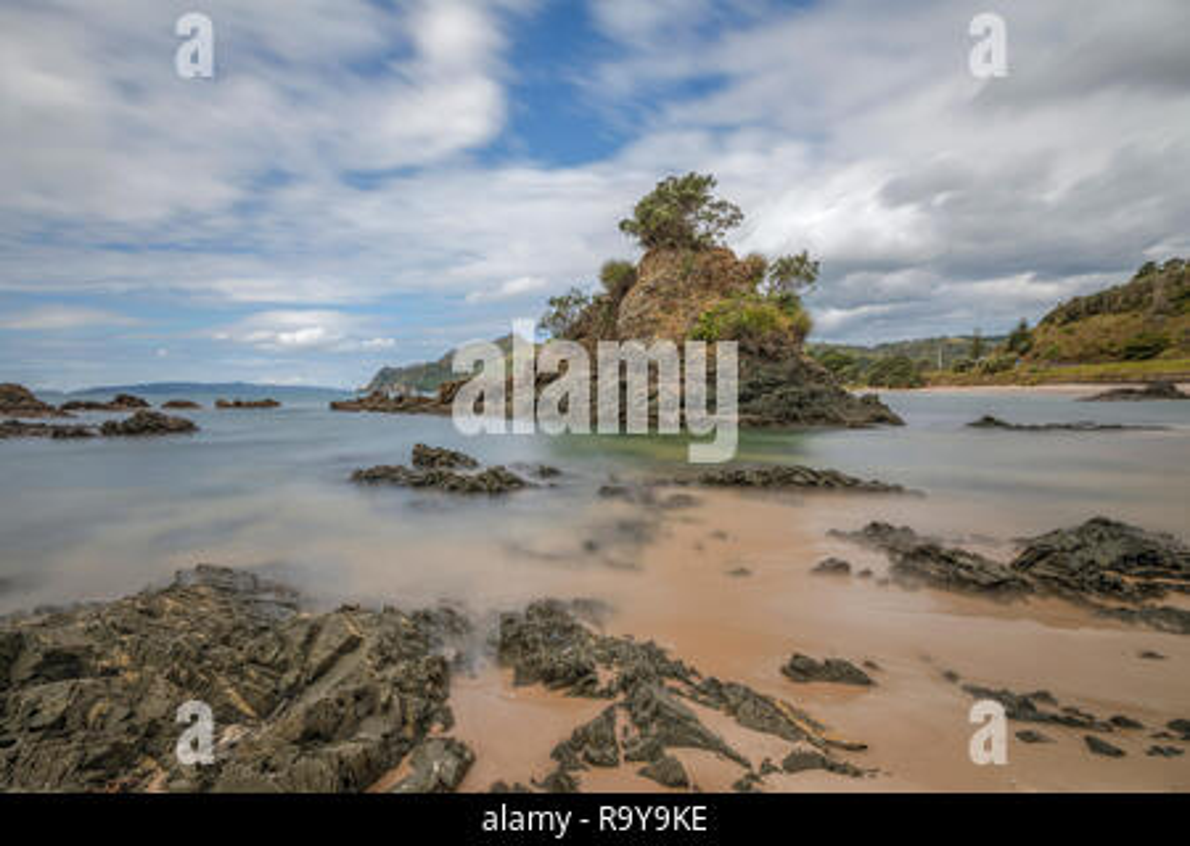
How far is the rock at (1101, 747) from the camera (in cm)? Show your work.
Edge pixels: (1083, 738), (1125, 755)
Actual size ≈ 30.7 cm
Size in pixels = √((1125 − 1083)² + (755 − 738)²) = 45 px
Focal length ≈ 480 px
Distance = focal length × actual size / size in pixels = 480 × 30.7 / 45 = 327.5 cm
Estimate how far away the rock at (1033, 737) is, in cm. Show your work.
Edge pixels: (1014, 738), (1050, 738)
Actual size ≈ 25.0 cm
Size in pixels = 1050 − 1014 = 36 px
Distance = focal length × actual size / size in pixels = 480 × 25.0 / 36 = 333.3 cm
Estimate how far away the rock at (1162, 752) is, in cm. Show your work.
Edge pixels: (1145, 751), (1185, 752)
Actual size ≈ 26.3 cm
Size in pixels = √((1185 − 1145)² + (752 − 751)²) = 40 px
Distance = focal length × actual size / size in pixels = 480 × 26.3 / 40 = 315.6 cm
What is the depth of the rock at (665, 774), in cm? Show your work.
Edge pixels: (646, 764), (690, 786)
Actual size ≈ 30.4 cm
Size in pixels = √((690 − 646)² + (786 − 764)²) = 49 px
Distance = focal length × actual size / size in pixels = 480 × 30.4 / 49 = 297.8 cm
